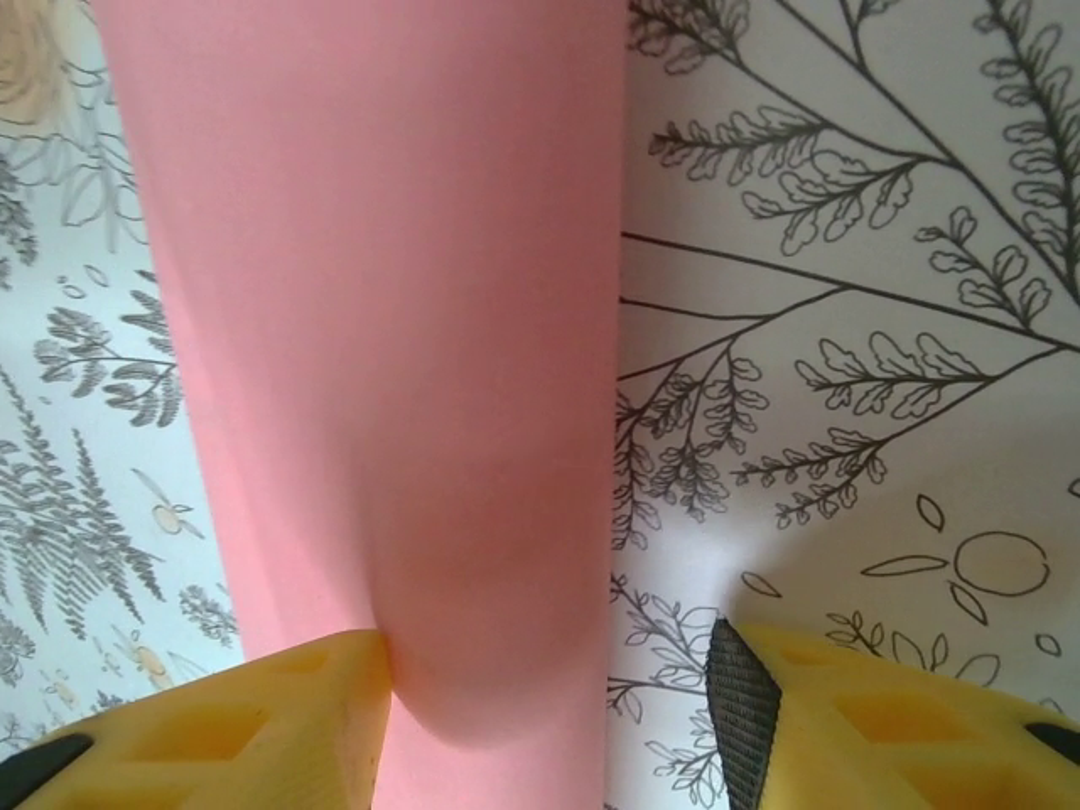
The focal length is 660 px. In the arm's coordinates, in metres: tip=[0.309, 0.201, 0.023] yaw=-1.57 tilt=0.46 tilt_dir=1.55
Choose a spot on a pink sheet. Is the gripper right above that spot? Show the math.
Pink sheet: at (380, 178)
Going straight down, the gripper lands at: (554, 654)
Error right in the picture ≈ -0.018 m
Error up in the picture ≈ 0.064 m
Picture right, in the arm's axes = (cos(yaw), sin(yaw)) = (cos(-1.57), sin(-1.57)) = (0.001, -1.000)
Picture up, in the arm's axes = (-sin(yaw), cos(yaw)) = (1.000, 0.001)
Move = error right × picture right + error up × picture up = -0.018 × (0.001, -1.000) + 0.064 × (1.000, 0.001) = (0.064, 0.018) m
New position = tip + move = (0.309, 0.201) + (0.064, 0.018) = (0.373, 0.219) m
Length of the move = √(0.064² + 0.018²) = 0.066 m
Lined up (within 0.02 m)? 0.066 ≥ 0.02, so no
